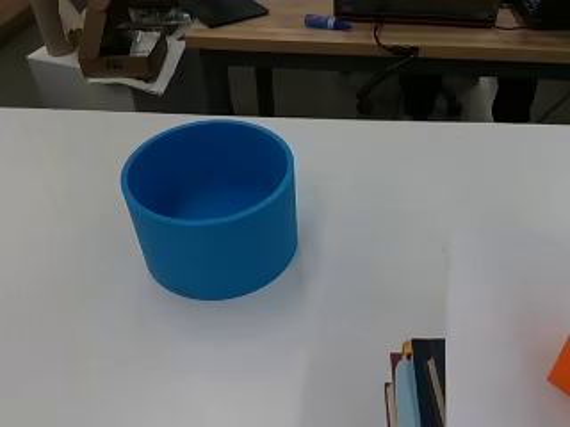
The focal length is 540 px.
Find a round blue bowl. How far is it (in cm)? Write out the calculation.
Location: (209, 185)
Endpoints: (205, 121), (213, 297)
Size in the image = √((213 − 205)² + (297 − 121)²) = 176 px
True size ≈ 19.0 cm
Distance from the camera = focal length × true size ÷ size in the image = 540 × 19.0 ÷ 176 = 58.3 cm
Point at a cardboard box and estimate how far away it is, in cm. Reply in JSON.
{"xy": [120, 66], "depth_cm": 151.4}
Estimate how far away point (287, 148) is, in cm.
54.1
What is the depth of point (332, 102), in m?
2.448
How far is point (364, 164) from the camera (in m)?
0.680
